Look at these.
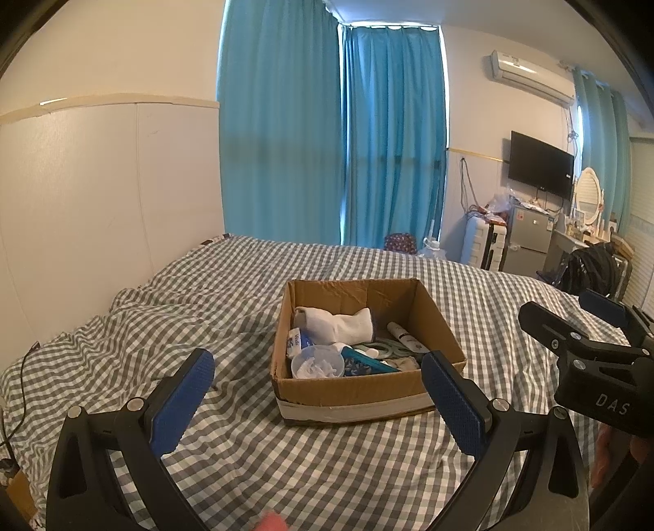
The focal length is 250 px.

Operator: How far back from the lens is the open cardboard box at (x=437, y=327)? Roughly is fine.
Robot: 31 cm
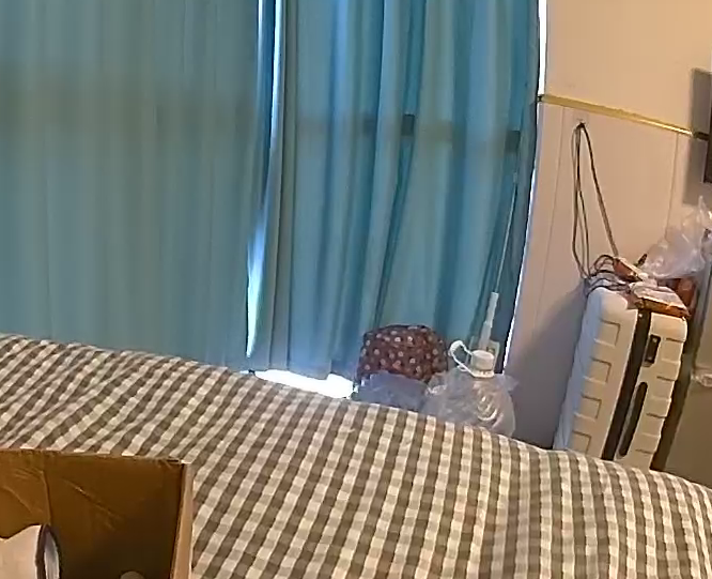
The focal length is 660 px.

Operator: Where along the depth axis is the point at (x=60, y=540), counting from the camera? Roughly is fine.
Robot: 35 cm
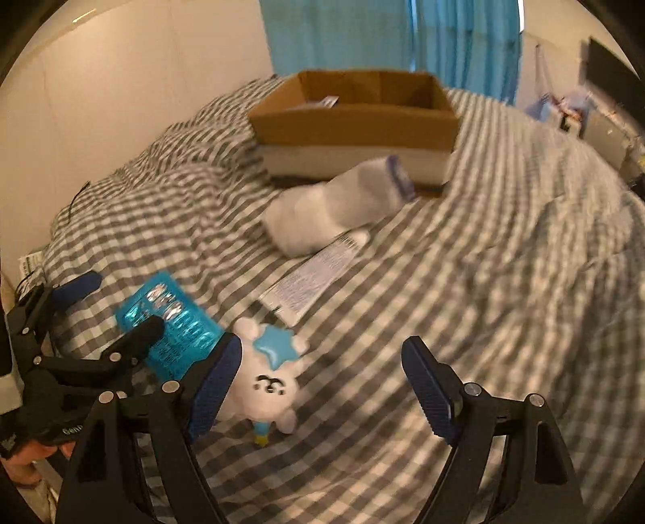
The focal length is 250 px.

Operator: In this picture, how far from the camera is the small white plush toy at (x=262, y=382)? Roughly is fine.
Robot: 13 cm
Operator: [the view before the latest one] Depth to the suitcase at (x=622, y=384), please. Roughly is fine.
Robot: 170 cm
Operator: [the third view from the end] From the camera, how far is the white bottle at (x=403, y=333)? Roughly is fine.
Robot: 38 cm
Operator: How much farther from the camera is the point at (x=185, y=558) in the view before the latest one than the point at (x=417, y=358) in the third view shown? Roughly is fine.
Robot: 20 cm
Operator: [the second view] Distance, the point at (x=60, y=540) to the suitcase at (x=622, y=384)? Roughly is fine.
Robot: 163 cm
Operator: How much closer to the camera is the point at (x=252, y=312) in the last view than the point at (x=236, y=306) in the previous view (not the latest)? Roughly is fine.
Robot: 210 cm
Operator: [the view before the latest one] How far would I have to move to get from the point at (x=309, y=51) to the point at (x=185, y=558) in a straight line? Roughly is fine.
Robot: 217 cm
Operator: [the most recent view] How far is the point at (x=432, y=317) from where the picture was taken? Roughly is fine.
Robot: 17 cm
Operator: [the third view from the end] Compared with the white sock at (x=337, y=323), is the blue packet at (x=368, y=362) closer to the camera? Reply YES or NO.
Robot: YES
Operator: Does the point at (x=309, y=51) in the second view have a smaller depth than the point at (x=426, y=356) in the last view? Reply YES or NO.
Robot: NO
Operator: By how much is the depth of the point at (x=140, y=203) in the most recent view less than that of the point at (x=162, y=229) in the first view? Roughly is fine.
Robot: 36 cm
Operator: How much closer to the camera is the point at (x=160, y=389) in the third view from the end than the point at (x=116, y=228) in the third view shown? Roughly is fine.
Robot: 12 cm
